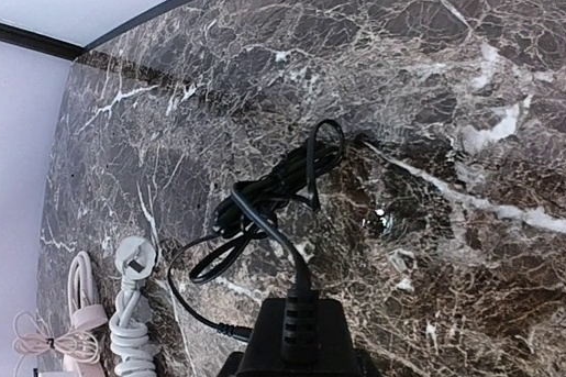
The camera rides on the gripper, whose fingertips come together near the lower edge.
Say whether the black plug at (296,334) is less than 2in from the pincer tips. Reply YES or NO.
YES
